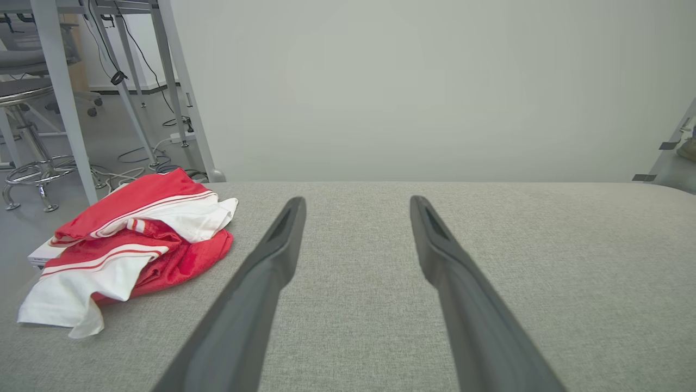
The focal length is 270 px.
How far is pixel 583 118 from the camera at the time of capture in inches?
23.63

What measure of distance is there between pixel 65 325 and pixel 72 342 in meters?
0.025

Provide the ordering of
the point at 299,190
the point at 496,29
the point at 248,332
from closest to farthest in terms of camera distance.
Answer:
the point at 248,332
the point at 299,190
the point at 496,29

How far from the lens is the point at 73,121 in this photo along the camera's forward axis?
820 millimetres

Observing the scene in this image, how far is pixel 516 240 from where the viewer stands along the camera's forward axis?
1.084 feet

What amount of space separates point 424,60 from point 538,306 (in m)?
0.494

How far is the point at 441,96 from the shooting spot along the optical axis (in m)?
0.598

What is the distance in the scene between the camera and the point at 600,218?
0.376 meters

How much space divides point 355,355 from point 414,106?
53.5cm

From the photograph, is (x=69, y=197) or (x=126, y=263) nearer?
(x=126, y=263)

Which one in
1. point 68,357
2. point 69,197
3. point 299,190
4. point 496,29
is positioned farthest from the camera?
point 69,197

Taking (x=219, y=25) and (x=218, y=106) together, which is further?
(x=218, y=106)

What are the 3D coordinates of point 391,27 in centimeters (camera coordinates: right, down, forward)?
(9.1, -32.1, 53.3)

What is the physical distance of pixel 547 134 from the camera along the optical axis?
0.627m

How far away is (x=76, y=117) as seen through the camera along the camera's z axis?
2.694 feet

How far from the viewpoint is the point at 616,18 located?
19.26 inches

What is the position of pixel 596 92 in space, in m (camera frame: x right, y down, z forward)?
(0.555, -0.208, 0.568)

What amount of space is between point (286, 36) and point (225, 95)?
0.679 ft

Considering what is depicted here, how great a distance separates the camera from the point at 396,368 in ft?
0.686

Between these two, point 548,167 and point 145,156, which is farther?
point 145,156

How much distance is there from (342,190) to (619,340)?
1.187 ft

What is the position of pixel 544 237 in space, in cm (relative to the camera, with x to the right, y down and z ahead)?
(25.6, 6.6, 33.7)

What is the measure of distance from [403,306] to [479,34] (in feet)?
1.791
